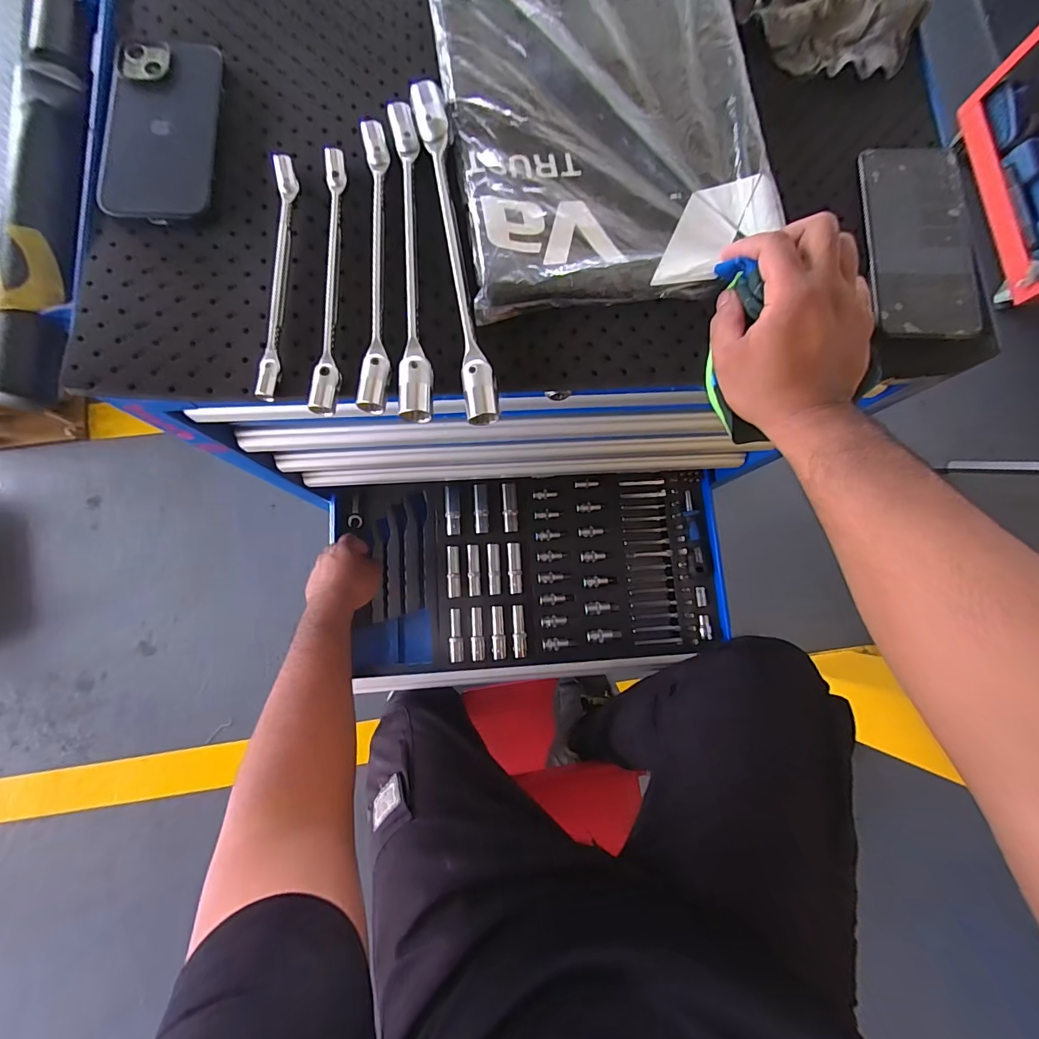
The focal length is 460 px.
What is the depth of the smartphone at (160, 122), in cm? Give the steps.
Edge pixels: (175, 42), (156, 224)
Actual span parallel to the image plane ≈ 13.4 cm
Span in pixels = sqrt((175 - 156)^2 + (224 - 42)^2) = 183 px
Distance from the camera = focal length * actual span / span in pixels = 460 * 13.4 / 183 = 33.7 cm
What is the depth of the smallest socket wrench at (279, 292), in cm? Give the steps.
Edge pixels: (286, 155), (268, 401)
Actual span parallel to the image plane ≈ 17.5 cm
Span in pixels = sqrt((286 - 268)^2 + (401 - 155)^2) = 247 px
Distance from the camera = focal length * actual span / span in pixels = 460 * 17.5 / 247 = 32.6 cm
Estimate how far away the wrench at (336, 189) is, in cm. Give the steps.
Edge pixels: (340, 149), (323, 415)
Actual span parallel to the image plane ≈ 19.0 cm
Span in pixels = sqrt((340 - 323)^2 + (415 - 149)^2) = 267 px
Distance from the camera = focal length * actual span / span in pixels = 460 * 19.0 / 267 = 32.7 cm
